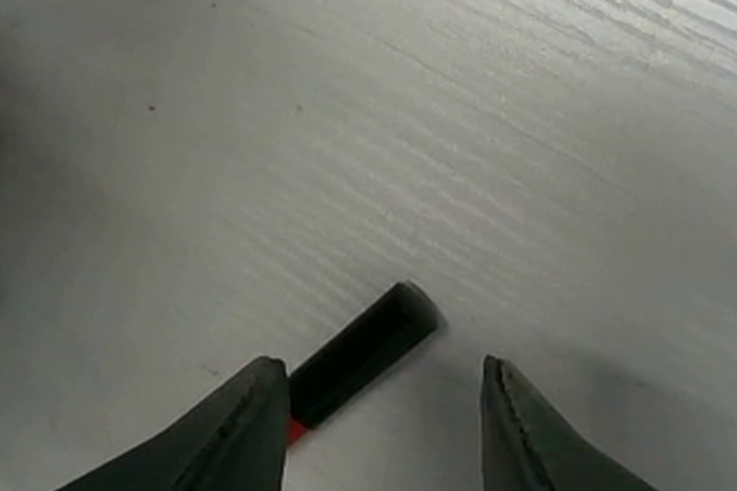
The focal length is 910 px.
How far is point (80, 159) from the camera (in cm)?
21.9
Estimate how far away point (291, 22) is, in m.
0.198
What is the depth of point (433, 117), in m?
0.194
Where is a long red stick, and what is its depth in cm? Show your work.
Location: (366, 350)
Endpoints: (333, 341), (369, 384)
Size in the image = √((369 - 333)² + (384 - 341)²) = 56 px
Physical size ≈ 1.3 cm
Depth = focal length × physical size / size in the image = 910 × 1.3 / 56 = 21.1 cm
